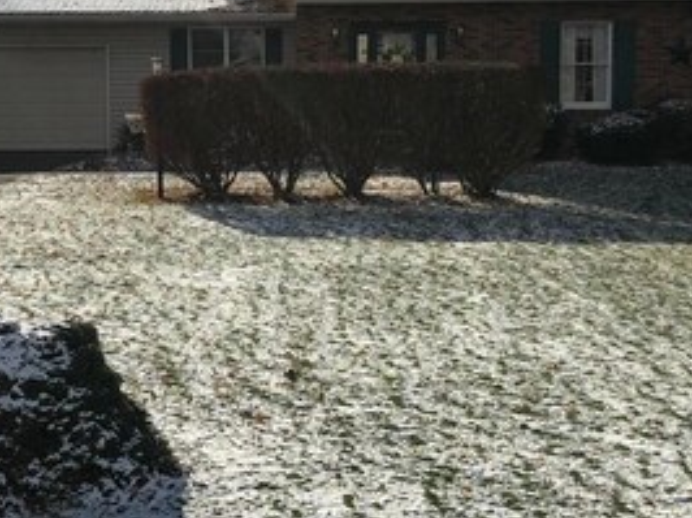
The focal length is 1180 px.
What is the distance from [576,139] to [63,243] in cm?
1040

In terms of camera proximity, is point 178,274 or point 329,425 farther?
point 178,274

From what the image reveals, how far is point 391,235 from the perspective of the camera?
11843 mm

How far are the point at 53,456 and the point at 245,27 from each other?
58.5 feet

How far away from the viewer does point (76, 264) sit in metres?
9.96

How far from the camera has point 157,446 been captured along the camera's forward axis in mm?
4844

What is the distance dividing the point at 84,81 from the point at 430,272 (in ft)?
46.4

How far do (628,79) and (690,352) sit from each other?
44.9 ft

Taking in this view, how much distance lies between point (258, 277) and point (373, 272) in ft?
3.24

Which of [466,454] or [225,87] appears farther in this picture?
[225,87]

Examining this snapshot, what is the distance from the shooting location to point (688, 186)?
1602cm

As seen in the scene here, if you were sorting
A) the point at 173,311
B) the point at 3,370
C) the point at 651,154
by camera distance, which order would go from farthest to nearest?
the point at 651,154, the point at 173,311, the point at 3,370

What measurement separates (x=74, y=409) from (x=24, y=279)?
4.80 meters

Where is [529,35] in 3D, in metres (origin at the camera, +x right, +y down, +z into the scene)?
(3.10, -3.80, 20.03)

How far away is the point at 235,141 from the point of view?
1383 centimetres

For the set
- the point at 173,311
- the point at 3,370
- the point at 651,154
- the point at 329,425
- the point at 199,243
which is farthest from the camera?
the point at 651,154

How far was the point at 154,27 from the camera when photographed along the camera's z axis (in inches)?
864

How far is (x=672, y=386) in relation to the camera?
6.40m

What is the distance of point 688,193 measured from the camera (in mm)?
15364

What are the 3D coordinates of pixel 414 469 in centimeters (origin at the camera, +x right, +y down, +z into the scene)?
(29, 88, 501)

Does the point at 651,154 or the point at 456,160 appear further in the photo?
the point at 651,154

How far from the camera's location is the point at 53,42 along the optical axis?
22013 mm

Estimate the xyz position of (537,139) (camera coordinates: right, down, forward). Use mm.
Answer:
(2280, -1438, 14183)
